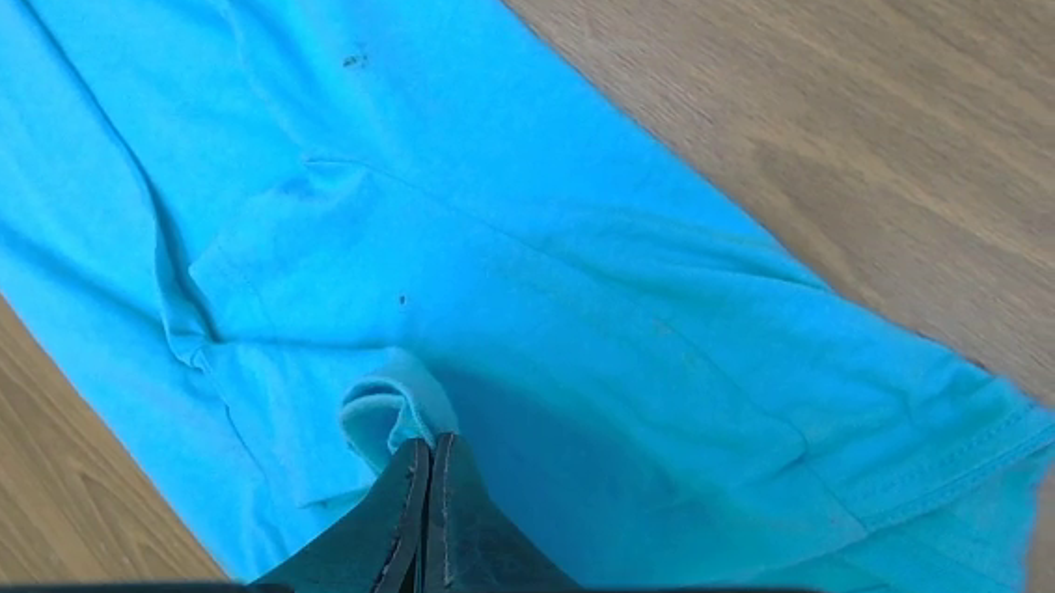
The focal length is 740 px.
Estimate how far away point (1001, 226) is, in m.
0.192
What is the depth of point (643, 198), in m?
0.223
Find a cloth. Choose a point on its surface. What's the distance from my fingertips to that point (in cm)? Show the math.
Where the fingertips would meet: at (436, 453), depth ≈ 14.9 cm
Cloth: at (248, 148), depth ≈ 28.2 cm
Ahead = object depth - fingertip depth = 28.2 - 14.9 = 13.3 cm
Right of the fingertips ≈ -7.7 cm
Down from the fingertips ≈ -10.0 cm
Total distance = √(ahead² + right² + down²) = √(13.3² + (-7.7)² + (-10.0)²) = 18.3 cm
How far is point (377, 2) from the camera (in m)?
0.247
